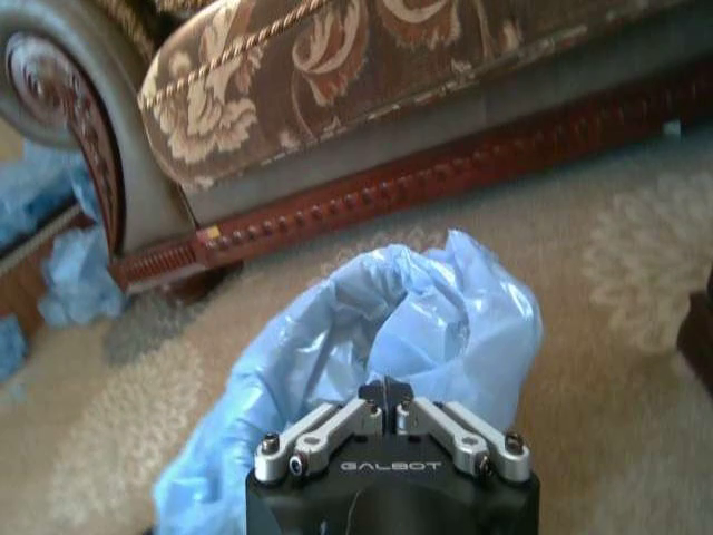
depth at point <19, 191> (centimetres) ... 115.2
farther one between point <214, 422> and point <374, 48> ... point <374, 48>
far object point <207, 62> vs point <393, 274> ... point <207, 62>
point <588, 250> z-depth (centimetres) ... 66.1
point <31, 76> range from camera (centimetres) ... 70.8
